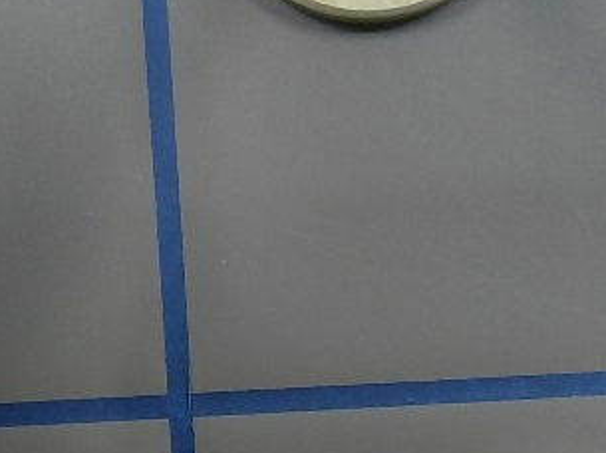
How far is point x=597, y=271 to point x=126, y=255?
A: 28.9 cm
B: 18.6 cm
B
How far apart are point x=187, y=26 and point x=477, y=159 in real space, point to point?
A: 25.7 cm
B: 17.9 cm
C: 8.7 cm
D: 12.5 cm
D
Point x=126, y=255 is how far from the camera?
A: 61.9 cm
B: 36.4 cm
B
